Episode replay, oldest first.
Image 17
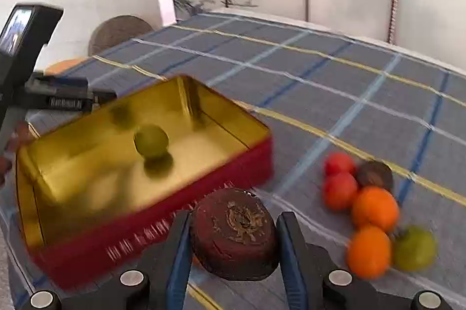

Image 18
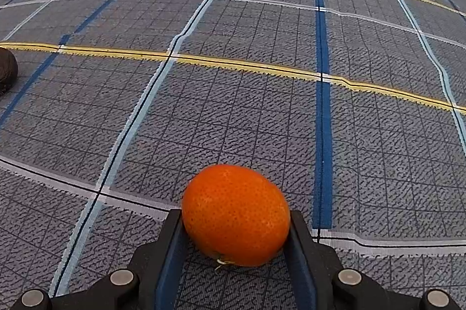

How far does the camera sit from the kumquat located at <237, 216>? 95 mm.
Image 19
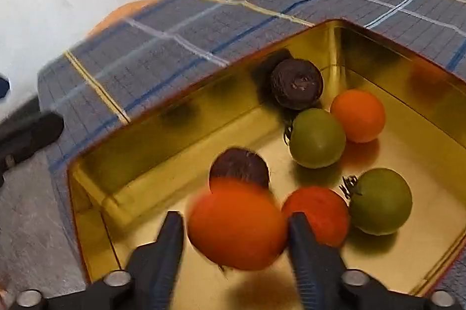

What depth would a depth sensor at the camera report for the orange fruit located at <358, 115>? 181 mm.
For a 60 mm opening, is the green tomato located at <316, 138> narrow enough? Yes.
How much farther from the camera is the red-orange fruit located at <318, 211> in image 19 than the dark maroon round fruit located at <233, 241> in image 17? 40 mm.
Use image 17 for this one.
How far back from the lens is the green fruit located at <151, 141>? 310 mm.
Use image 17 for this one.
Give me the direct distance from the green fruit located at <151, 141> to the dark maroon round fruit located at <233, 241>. 227 mm.
